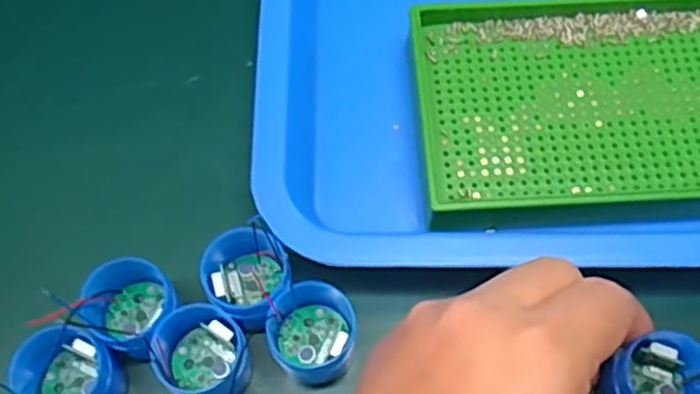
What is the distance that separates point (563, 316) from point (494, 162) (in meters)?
0.092

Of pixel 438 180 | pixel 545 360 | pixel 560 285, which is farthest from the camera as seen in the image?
pixel 438 180

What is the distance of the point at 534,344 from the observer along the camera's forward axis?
0.180 meters

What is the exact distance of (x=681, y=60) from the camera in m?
0.289

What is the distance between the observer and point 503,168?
26.8cm

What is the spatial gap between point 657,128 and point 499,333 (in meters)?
0.136

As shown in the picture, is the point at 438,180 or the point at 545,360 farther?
the point at 438,180

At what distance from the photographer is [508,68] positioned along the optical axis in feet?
0.943

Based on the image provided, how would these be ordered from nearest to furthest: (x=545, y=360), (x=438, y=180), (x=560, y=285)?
(x=545, y=360) → (x=560, y=285) → (x=438, y=180)

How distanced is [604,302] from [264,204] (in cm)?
11.6

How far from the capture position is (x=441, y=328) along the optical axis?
0.648 ft

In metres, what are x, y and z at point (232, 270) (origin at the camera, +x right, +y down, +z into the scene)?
(-0.043, 0.027, 0.260)

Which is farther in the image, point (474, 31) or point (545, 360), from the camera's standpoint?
point (474, 31)

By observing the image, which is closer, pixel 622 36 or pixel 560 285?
pixel 560 285

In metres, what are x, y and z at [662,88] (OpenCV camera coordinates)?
(0.123, -0.043, 0.284)

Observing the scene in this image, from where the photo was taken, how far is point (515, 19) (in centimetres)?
29.6

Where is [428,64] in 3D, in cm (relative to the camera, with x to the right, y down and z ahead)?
(3.1, -5.3, 28.7)

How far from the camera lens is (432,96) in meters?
0.282

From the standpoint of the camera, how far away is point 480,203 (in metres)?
0.262

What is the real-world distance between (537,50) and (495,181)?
0.063m

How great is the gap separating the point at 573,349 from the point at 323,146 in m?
0.140

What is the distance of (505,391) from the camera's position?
17.8 centimetres

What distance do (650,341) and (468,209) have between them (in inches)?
2.95
